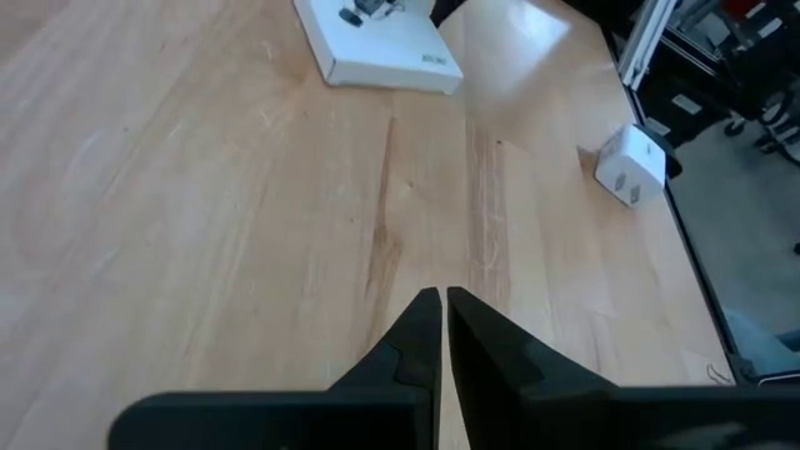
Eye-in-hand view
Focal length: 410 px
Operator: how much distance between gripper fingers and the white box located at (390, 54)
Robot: ~0.155 m
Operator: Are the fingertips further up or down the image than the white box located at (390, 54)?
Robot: down
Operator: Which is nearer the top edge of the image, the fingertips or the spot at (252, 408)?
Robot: the fingertips
